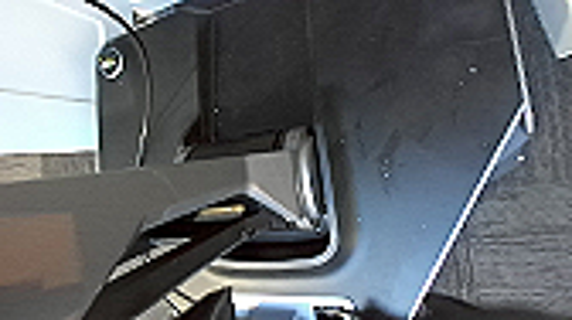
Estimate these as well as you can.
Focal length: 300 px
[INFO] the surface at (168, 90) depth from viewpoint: 50.3 centimetres
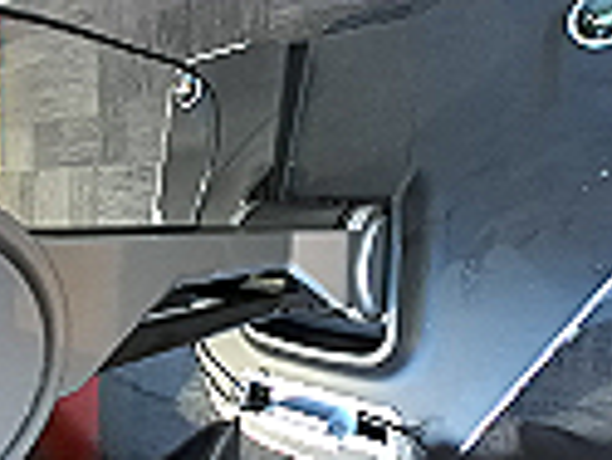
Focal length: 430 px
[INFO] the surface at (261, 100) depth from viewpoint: 61.9 centimetres
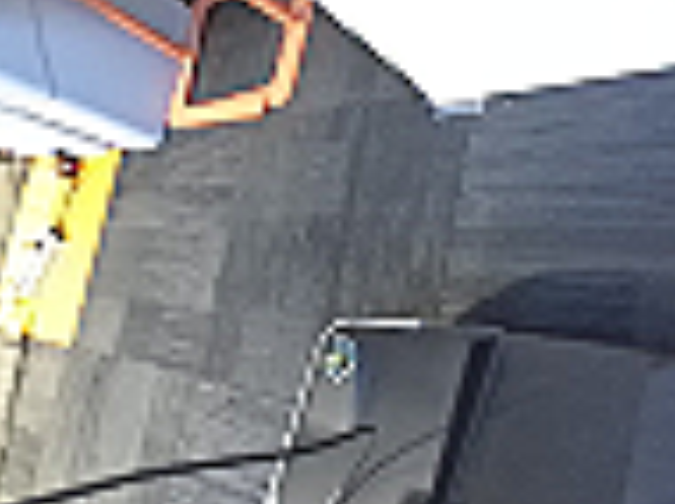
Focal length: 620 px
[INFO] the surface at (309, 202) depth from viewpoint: 133.4 centimetres
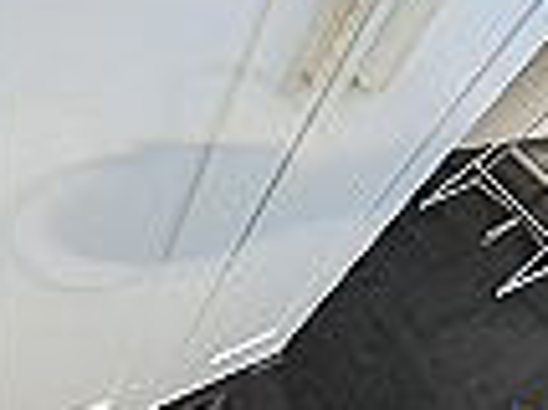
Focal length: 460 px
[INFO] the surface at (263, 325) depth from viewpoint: 101.6 centimetres
